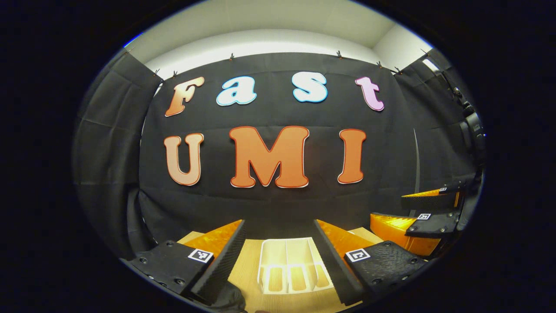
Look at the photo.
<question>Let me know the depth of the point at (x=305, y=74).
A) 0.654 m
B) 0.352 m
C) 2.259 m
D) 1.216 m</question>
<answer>A)</answer>
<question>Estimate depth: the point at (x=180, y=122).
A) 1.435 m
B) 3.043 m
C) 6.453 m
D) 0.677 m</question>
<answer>D)</answer>
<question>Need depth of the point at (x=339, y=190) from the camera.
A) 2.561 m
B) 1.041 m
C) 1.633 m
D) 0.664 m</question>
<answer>D)</answer>
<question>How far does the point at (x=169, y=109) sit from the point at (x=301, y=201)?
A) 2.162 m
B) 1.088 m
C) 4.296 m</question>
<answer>B)</answer>
